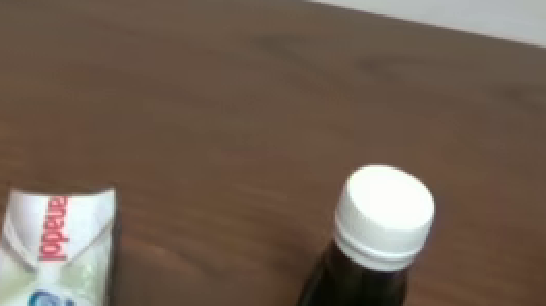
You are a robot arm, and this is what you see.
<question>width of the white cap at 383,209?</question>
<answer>1.1 inches wide.</answer>
